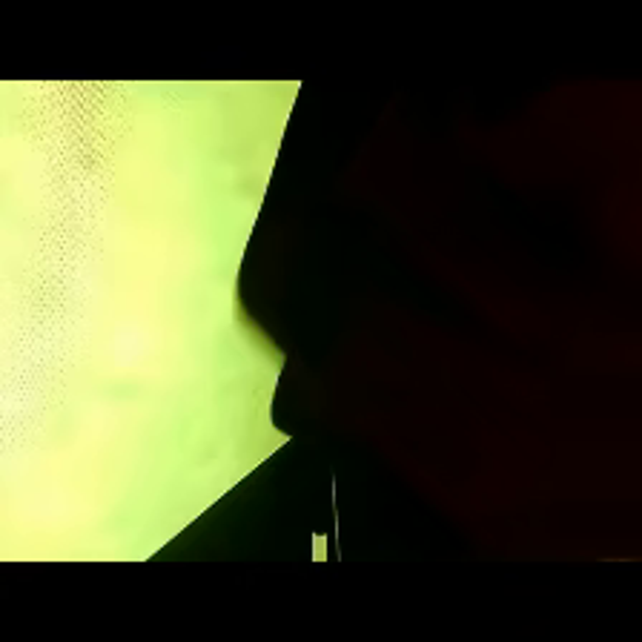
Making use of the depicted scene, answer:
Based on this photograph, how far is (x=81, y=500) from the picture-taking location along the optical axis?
0.169 metres

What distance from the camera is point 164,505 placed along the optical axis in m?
0.180

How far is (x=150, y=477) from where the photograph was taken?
0.178 meters

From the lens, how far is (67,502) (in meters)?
0.167

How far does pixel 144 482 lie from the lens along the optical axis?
0.177 m

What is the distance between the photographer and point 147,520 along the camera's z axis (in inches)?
6.98
